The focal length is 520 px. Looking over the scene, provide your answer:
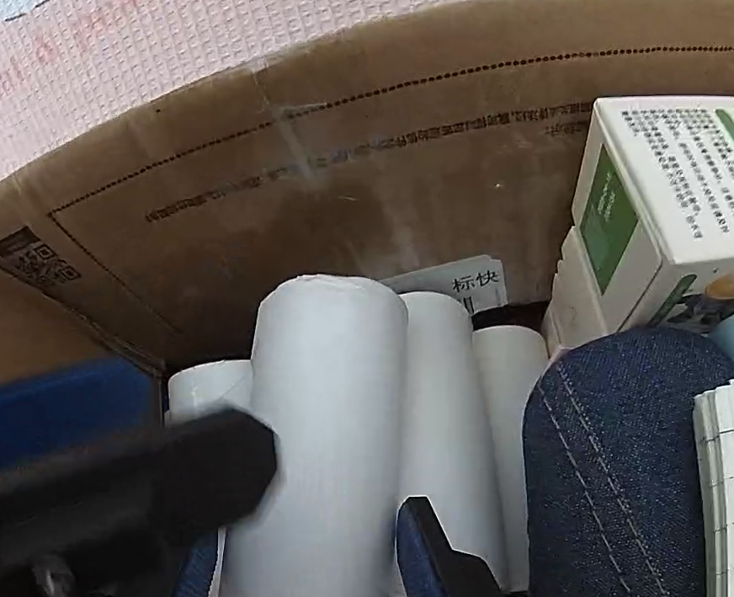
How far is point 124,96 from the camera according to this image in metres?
0.301

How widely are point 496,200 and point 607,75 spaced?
4.7 centimetres

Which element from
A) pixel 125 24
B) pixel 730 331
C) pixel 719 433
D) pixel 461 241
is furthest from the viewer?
pixel 125 24

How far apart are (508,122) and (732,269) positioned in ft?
0.197

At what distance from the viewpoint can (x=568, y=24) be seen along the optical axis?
3.79 inches

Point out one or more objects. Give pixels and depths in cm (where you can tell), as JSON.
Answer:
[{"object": "brown cardboard box", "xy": [384, 161]}, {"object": "white paper roll", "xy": [321, 464], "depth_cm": 10.5}, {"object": "denim pouch", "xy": [611, 472], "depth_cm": 9.2}, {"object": "green-and-white carton", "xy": [729, 203], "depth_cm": 8.9}]

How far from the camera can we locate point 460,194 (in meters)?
0.134

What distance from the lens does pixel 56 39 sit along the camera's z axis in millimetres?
274

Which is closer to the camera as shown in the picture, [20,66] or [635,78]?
[635,78]

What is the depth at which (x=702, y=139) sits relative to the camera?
9.6 cm

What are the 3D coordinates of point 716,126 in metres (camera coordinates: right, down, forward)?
(0.083, -0.043, 0.097)

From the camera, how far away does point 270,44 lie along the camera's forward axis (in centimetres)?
28.3

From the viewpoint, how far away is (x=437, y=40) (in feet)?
0.323

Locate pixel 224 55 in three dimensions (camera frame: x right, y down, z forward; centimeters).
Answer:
(-8.2, -15.2, 28.6)

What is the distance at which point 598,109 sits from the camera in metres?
0.104

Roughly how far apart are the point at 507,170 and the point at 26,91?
1.135ft

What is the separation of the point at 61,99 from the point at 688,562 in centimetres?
40.4

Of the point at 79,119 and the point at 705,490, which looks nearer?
the point at 705,490
